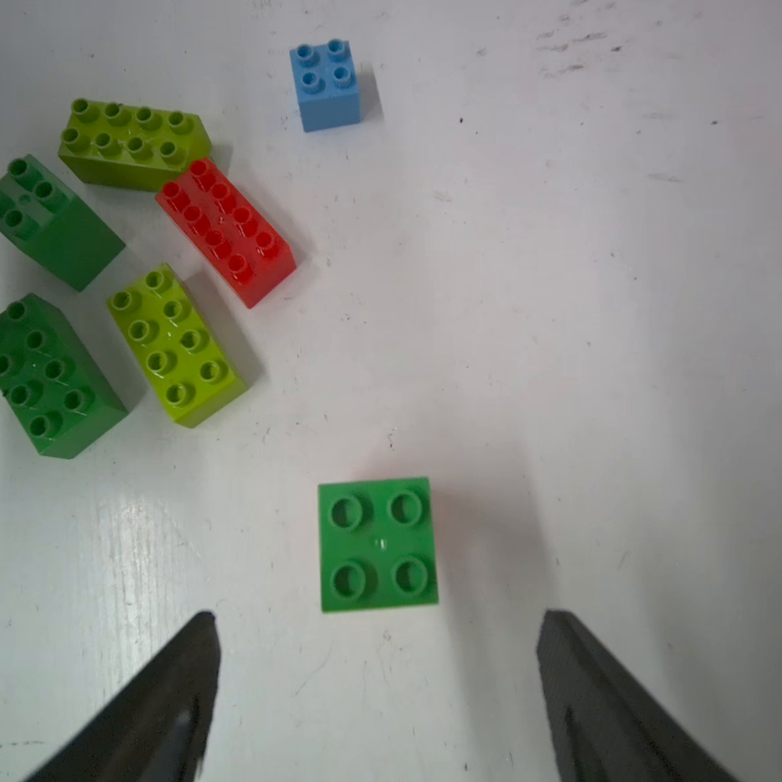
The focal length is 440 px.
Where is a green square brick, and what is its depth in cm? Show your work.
Location: (378, 545)
Endpoints: (320, 549), (434, 540)
Apparent size = √((434 - 320)² + (549 - 540)²) = 114 px
Real size ≈ 3.2 cm
Depth = focal length · real size / apparent size = 440 · 3.2 / 114 = 12.4 cm
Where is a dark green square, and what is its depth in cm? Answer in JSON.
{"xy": [46, 219], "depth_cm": 18.8}
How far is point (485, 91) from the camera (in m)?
0.251
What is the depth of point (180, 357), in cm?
19.4
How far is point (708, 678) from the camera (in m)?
0.185
